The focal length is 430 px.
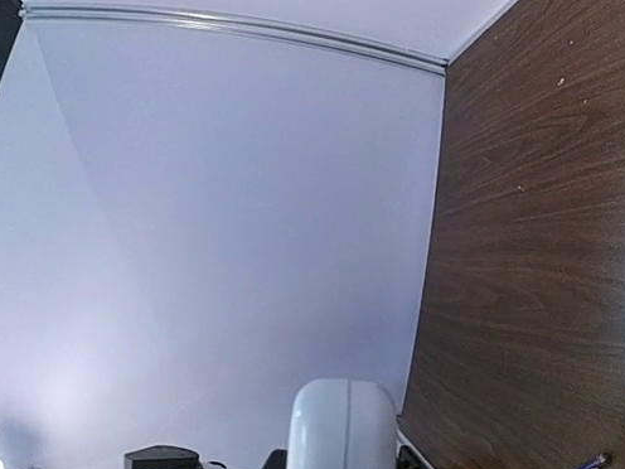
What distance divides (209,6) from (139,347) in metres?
0.675

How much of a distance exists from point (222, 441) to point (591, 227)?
2.363 ft

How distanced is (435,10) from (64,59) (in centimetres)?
74.5

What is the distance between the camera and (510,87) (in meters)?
0.528

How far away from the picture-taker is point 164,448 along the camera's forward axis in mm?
484

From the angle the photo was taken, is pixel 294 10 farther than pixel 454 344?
Yes

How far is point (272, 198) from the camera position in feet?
2.586

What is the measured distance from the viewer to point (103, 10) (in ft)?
2.458

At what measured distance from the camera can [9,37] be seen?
2379 millimetres

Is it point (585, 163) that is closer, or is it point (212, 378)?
point (585, 163)

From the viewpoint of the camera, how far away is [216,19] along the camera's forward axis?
0.785 m

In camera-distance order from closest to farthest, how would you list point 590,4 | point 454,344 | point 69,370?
point 590,4 → point 454,344 → point 69,370

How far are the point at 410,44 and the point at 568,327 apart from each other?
65.4 cm

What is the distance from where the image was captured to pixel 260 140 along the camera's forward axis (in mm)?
793

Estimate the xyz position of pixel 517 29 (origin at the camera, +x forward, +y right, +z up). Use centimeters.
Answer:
(51.7, 29.2, 29.5)

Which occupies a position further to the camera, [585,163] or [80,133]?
[80,133]

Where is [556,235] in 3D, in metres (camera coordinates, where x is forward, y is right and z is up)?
(0.400, 0.256, 0.000)

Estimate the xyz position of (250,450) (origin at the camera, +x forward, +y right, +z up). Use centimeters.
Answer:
(75.2, -12.3, -41.8)

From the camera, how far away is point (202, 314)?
75.9 centimetres

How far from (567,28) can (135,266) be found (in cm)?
78.0

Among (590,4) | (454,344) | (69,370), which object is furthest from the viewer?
(69,370)

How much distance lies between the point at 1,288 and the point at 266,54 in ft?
2.362

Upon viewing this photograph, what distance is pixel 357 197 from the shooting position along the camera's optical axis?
80.6 cm
